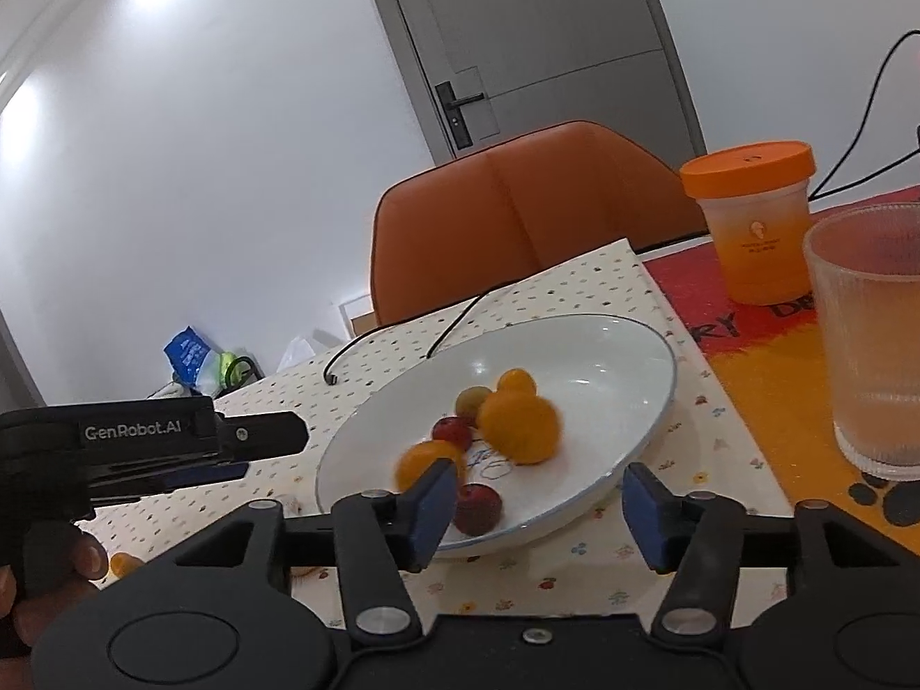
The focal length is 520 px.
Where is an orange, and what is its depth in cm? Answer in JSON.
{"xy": [520, 426], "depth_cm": 26.8}
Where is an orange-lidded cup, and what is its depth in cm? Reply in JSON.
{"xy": [749, 189], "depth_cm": 31.8}
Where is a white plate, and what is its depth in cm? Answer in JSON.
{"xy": [610, 372], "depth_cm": 31.4}
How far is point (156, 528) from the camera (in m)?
0.36
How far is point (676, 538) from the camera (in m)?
0.09
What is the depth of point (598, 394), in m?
0.31
